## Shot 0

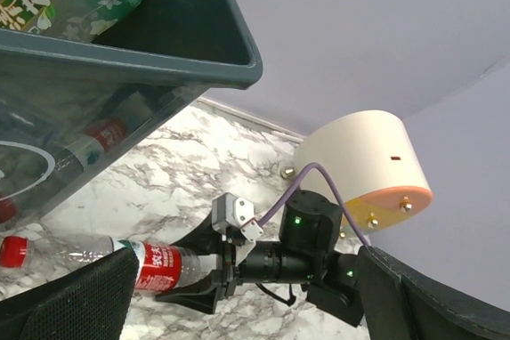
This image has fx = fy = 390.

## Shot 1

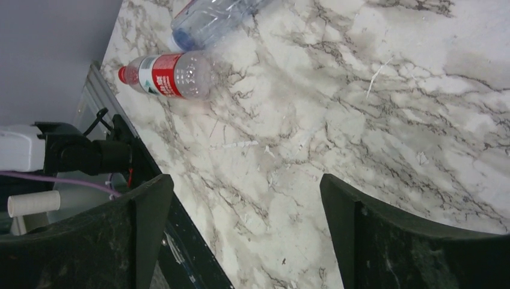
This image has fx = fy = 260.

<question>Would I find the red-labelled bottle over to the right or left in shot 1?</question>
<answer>left</answer>
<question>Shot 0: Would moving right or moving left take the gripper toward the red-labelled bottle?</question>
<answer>left</answer>
